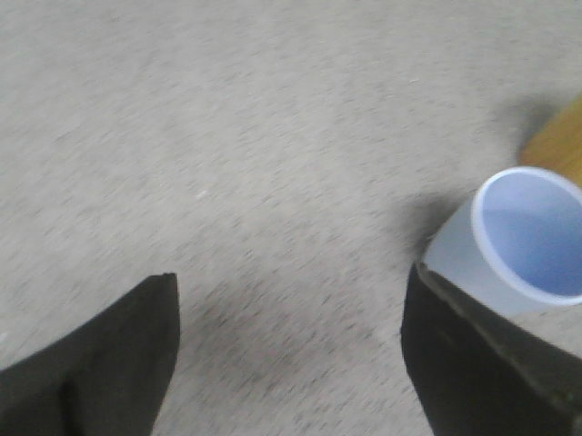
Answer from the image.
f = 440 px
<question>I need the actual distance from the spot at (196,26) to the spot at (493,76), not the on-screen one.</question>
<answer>about 28.4 centimeters</answer>
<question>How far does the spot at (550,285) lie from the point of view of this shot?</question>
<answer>about 26.9 centimeters</answer>
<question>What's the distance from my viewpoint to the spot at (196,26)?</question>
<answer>about 40.2 centimeters</answer>
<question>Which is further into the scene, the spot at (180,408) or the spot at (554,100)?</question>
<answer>the spot at (554,100)</answer>
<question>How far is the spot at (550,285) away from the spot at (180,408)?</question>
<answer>about 23.5 centimeters</answer>
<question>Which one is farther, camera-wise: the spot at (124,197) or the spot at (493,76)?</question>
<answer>the spot at (493,76)</answer>
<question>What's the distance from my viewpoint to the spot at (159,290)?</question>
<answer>about 10.2 centimeters</answer>
